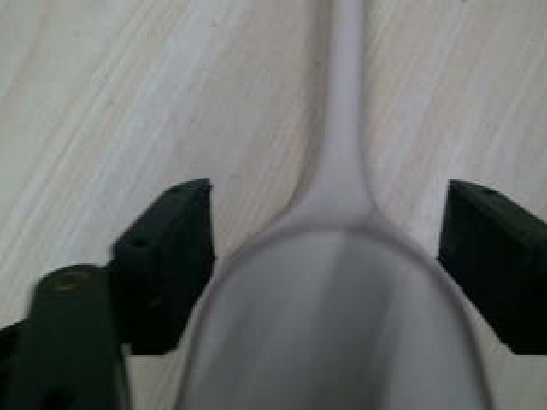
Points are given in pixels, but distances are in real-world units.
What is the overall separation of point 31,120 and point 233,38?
8.1 centimetres

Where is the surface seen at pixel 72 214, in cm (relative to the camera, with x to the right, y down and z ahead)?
(-7.2, 0.3, 14.1)

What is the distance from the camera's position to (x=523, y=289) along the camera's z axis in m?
0.07

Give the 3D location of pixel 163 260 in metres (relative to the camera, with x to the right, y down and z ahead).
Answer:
(-0.021, 0.011, 0.073)

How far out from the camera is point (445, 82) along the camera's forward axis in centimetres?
14.3

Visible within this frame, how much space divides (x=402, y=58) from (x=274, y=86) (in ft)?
0.17

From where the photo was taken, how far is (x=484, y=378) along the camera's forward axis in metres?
0.13

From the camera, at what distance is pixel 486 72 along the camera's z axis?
0.14 m

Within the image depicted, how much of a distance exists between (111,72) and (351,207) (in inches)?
4.11

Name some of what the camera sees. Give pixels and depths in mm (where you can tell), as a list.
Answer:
- table (70, 103): 145 mm
- spatula (335, 299)

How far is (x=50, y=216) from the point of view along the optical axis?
14.1 centimetres

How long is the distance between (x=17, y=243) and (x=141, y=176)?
0.05 meters

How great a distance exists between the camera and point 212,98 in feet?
0.47

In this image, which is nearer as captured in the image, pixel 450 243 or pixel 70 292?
pixel 70 292

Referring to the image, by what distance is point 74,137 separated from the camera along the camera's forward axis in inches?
5.65

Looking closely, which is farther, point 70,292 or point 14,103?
point 14,103

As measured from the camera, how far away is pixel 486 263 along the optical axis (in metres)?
0.08

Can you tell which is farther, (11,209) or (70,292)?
(11,209)
